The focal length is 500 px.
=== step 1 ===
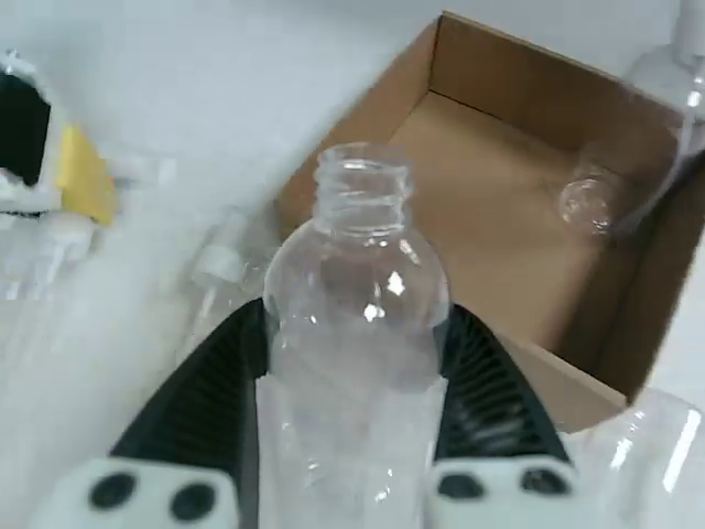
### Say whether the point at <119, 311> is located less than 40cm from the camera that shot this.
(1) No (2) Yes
2

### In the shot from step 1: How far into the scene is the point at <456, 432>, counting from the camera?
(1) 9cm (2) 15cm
1

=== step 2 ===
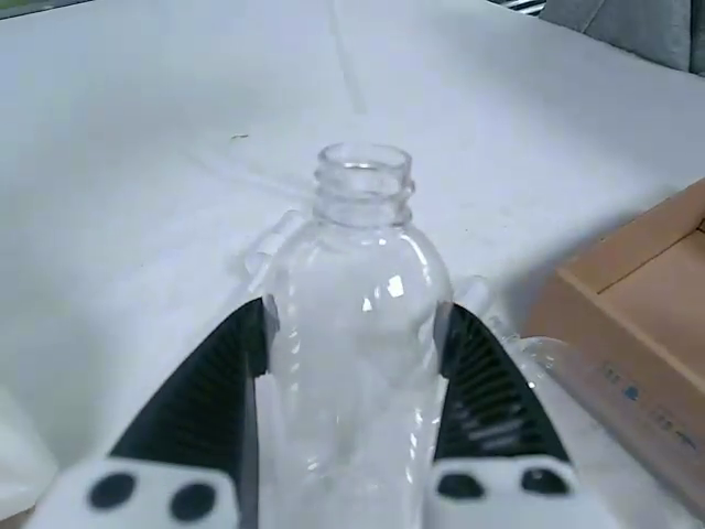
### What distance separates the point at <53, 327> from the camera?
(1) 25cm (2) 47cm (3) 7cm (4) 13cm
1

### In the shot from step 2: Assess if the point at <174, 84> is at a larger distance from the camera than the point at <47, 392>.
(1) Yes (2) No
1

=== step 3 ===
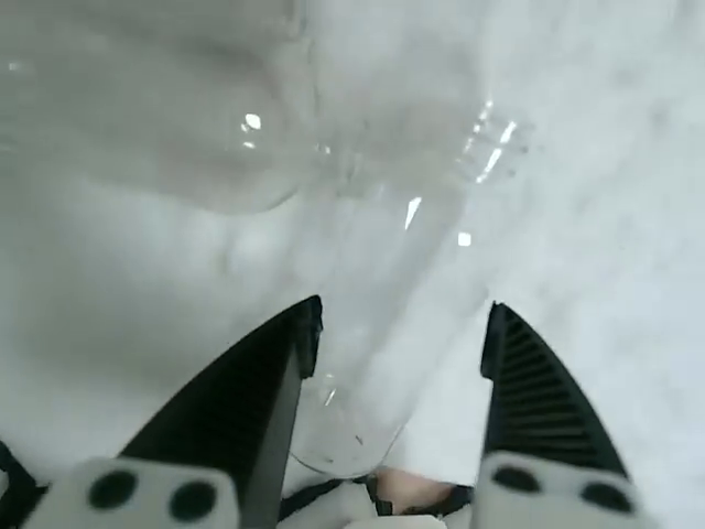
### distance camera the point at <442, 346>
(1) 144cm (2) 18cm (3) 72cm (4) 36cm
2

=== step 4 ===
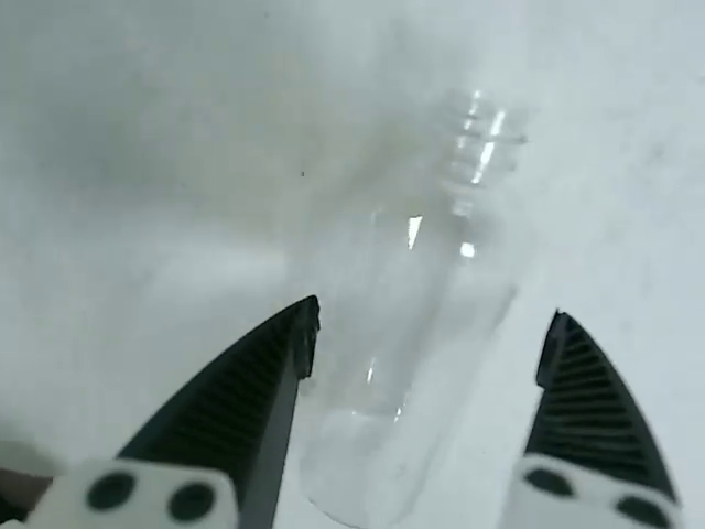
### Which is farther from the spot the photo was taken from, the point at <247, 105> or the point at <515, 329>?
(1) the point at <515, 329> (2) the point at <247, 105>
1

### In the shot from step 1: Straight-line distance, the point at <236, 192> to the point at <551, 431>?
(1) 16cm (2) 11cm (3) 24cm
3

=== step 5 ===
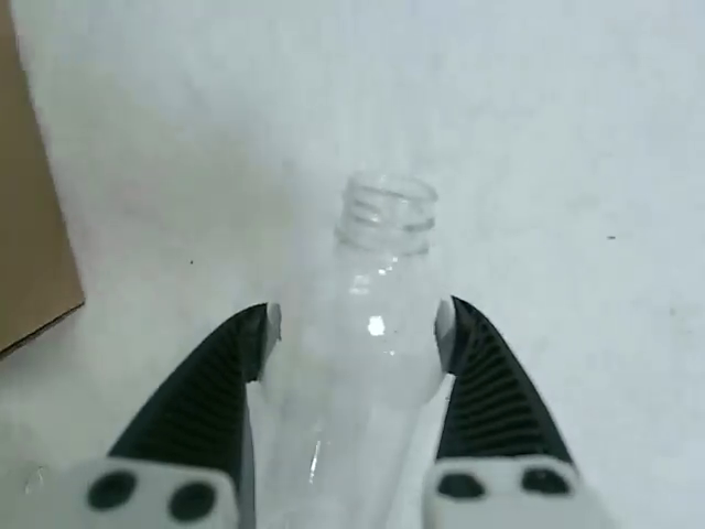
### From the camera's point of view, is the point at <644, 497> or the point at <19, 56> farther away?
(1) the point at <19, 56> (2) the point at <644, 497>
2

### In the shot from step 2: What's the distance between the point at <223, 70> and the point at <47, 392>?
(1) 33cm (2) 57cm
1

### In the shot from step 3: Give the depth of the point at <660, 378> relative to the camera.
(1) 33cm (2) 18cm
2

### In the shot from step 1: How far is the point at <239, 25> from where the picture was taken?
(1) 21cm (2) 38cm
2

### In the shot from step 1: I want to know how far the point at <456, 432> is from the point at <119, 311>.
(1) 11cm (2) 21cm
2

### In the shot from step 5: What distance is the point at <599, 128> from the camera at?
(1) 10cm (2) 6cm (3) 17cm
3

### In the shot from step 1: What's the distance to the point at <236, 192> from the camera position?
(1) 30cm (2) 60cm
1

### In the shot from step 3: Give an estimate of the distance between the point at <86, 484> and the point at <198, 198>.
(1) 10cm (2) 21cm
1

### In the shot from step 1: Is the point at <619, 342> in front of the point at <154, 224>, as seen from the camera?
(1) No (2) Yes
2

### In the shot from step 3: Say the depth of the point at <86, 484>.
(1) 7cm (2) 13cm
1

